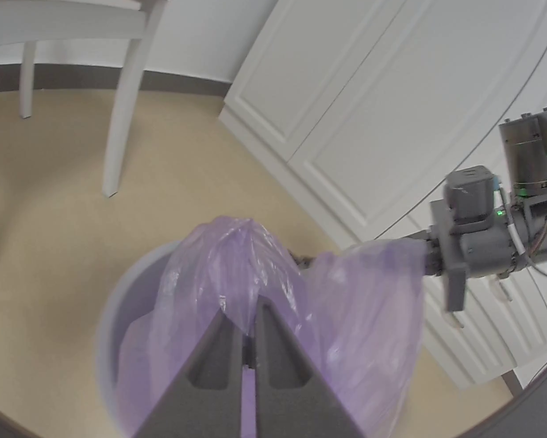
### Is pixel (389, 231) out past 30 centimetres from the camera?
yes

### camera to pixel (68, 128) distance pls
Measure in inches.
roughly 17.5 inches

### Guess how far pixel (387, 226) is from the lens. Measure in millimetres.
roughly 709 millimetres

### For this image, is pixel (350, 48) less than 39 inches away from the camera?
yes

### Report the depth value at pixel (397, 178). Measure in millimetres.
roughly 646 millimetres

